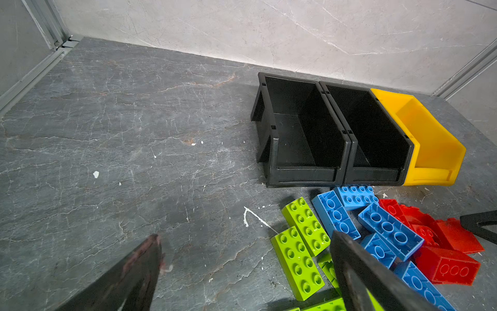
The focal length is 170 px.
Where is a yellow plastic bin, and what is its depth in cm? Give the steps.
Location: (439, 152)
Endpoints: (410, 95), (440, 185)
Span in pixels = sqrt((440 - 410)^2 + (185 - 95)^2) = 95 px
Real span ≈ 18.3 cm
Depth = focal length * real span / span in pixels = 170 * 18.3 / 95 = 32.7 cm
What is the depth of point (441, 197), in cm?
33.9
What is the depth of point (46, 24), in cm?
37.8
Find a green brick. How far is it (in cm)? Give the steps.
Location: (301, 270)
Endpoints: (283, 270), (311, 257)
Span in pixels = sqrt((311 - 283)^2 + (270 - 257)^2) = 31 px
Real span ≈ 3.5 cm
Depth = focal length * real span / span in pixels = 170 * 3.5 / 31 = 19.2 cm
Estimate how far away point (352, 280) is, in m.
0.07
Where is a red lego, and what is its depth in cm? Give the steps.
Location: (447, 267)
Endpoints: (443, 283), (448, 250)
Span in pixels = sqrt((448 - 443)^2 + (283 - 250)^2) = 33 px
Real span ≈ 4.2 cm
Depth = focal length * real span / span in pixels = 170 * 4.2 / 33 = 21.6 cm
